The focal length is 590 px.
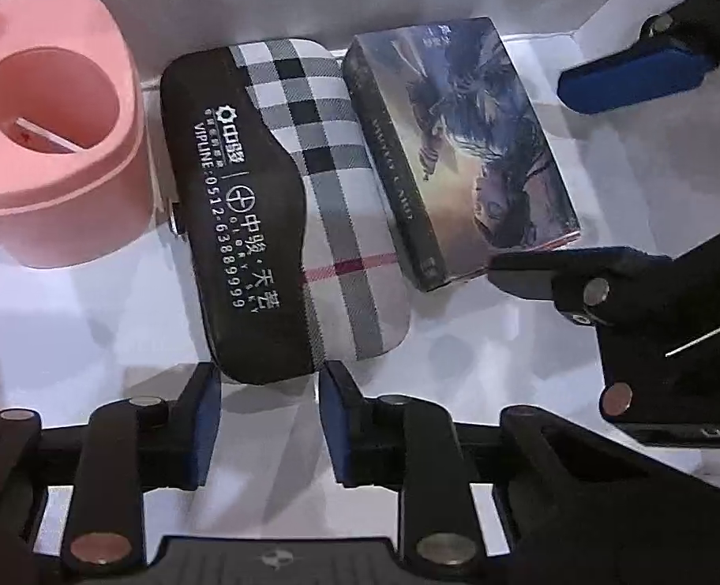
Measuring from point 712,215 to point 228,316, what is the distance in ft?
0.505

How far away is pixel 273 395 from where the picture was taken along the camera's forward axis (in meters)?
0.158

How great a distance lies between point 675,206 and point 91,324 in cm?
18.8

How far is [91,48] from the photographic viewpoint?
0.333 ft

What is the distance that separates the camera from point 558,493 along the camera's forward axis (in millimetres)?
74

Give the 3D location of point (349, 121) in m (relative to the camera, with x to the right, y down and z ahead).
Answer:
(-0.002, -0.046, 0.154)

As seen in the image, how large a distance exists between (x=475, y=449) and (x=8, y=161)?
0.097 meters

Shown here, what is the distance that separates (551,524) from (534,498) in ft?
0.040

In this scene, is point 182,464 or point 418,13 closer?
point 182,464

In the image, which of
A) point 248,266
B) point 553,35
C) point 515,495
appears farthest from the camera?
point 553,35

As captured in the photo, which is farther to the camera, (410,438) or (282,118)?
(282,118)

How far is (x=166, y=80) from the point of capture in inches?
5.65

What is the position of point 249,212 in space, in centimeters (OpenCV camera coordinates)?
(-2.7, -1.9, 14.1)

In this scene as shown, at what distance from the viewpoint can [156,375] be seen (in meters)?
0.149

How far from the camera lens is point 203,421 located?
0.362 feet

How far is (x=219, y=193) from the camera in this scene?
0.139 meters

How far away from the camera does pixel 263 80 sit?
148 mm

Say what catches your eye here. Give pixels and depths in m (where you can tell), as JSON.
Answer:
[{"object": "pink container", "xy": [37, 151]}, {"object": "picture-printed card box", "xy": [471, 144], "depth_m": 0.156}, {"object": "plaid glasses case", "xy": [298, 215]}]
